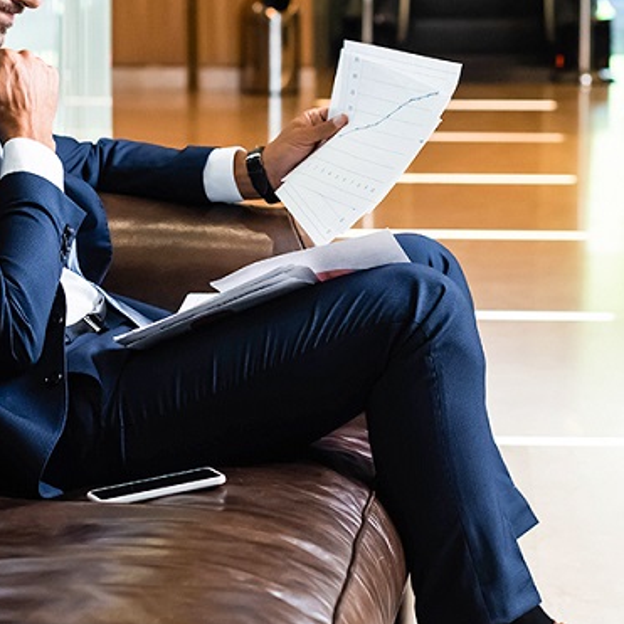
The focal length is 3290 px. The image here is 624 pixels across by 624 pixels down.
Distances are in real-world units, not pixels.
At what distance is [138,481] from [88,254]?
1.14 m

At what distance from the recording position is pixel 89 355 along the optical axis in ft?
15.3

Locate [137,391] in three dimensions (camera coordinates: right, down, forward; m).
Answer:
(-0.24, 0.11, 4.58)

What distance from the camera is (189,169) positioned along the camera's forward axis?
18.9 feet

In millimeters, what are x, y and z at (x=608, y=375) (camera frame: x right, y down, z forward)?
(766, 166, 8541)

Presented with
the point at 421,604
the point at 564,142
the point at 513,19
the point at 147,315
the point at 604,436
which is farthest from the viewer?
the point at 513,19

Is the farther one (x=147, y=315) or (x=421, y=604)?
(x=147, y=315)

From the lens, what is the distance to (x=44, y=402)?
176 inches

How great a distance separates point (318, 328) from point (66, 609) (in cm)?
126

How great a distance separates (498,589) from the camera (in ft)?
13.9

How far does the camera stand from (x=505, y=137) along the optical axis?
17.0 meters

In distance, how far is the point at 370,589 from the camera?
388 centimetres

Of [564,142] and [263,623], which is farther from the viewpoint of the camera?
[564,142]

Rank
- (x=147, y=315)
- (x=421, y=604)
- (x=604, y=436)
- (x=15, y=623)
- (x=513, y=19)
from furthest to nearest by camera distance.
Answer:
(x=513, y=19)
(x=604, y=436)
(x=147, y=315)
(x=421, y=604)
(x=15, y=623)

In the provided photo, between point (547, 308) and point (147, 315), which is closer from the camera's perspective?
point (147, 315)

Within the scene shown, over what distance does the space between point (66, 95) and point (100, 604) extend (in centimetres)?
807

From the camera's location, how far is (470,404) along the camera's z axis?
438 cm

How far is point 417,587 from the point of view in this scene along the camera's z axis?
433cm

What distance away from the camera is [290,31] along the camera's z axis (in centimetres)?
2155

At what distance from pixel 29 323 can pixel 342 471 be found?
20.3 inches

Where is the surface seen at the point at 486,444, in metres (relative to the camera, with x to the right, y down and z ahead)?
(0.23, 0.18, 4.39)

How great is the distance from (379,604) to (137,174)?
2061 millimetres

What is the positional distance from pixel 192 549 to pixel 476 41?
2116cm
